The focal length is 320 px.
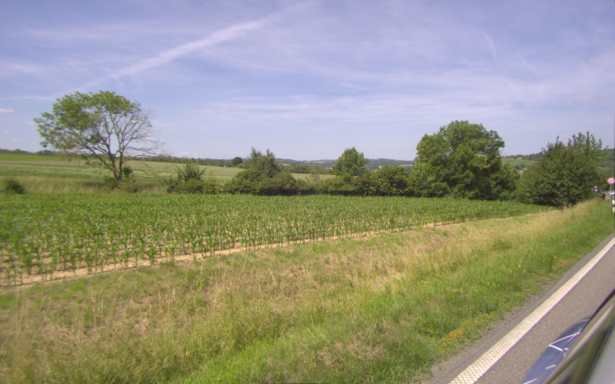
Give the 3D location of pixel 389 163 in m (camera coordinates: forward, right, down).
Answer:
(44.97, 12.13, -3.34)

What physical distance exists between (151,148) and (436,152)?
127ft

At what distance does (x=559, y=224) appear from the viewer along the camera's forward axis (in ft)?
46.0

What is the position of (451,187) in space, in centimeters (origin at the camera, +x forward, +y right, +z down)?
(4598, 2145, -16)

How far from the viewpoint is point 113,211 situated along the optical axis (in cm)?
1652

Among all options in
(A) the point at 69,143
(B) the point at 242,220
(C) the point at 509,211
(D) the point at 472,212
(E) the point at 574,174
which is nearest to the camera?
(B) the point at 242,220

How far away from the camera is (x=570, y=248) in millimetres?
7671

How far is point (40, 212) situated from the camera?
14641mm

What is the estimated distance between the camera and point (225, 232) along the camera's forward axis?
11561 mm

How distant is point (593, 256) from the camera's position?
282 inches

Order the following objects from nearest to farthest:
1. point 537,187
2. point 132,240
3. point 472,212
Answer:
point 132,240
point 472,212
point 537,187

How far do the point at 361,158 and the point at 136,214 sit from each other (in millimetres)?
29443

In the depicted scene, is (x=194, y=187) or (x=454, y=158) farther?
(x=454, y=158)

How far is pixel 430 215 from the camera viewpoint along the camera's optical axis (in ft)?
64.5

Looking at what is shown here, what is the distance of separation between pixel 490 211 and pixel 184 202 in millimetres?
22272

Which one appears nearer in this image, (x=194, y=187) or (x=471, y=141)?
(x=194, y=187)

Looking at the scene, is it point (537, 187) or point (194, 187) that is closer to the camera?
point (194, 187)

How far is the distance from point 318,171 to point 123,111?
30430 millimetres

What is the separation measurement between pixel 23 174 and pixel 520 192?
74.2m

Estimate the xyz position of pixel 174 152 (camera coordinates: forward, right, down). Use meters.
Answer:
(40.64, -16.44, -4.36)

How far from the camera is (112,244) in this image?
29.7 feet

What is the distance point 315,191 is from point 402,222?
21101 mm

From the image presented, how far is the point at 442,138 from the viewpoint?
47164 millimetres
